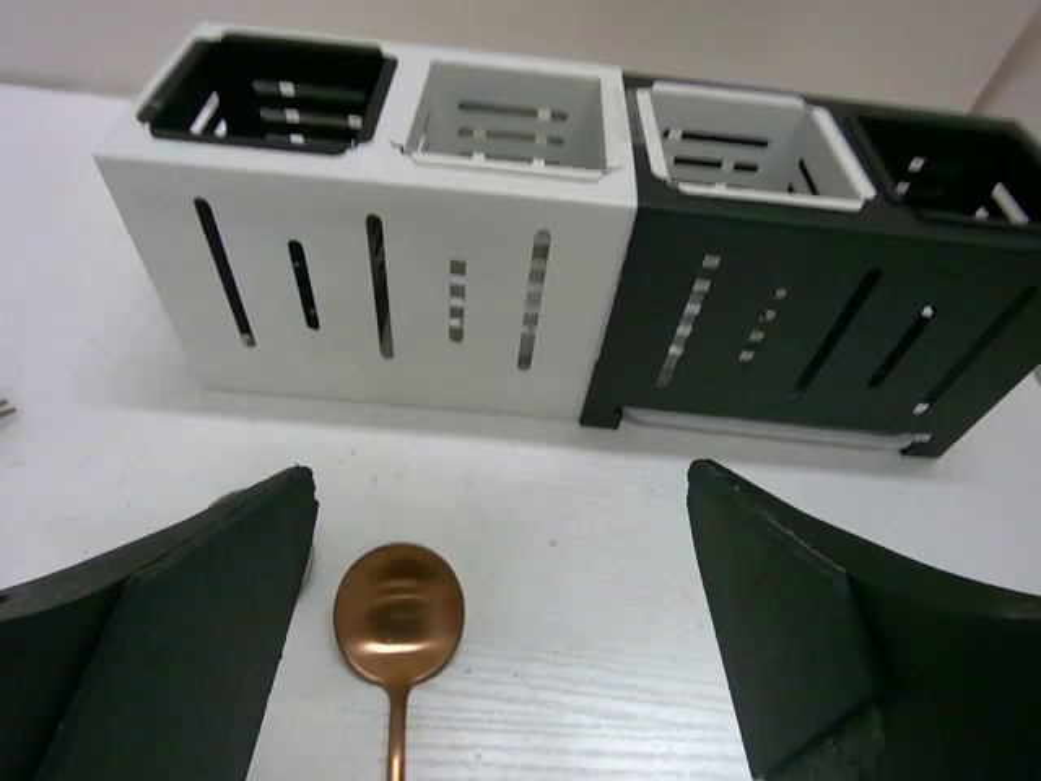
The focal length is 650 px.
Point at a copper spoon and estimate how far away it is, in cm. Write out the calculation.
Pixel: (399, 614)
Opposite edges: (335, 636), (434, 675)
Size in the image = √((434 − 335)² + (675 − 636)²) = 106 px
Actual size ≈ 3.9 cm
Depth = focal length × actual size / size in the image = 650 × 3.9 / 106 = 23.9 cm
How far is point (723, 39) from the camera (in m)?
0.432
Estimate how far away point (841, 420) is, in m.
0.307
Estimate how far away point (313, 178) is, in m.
0.219
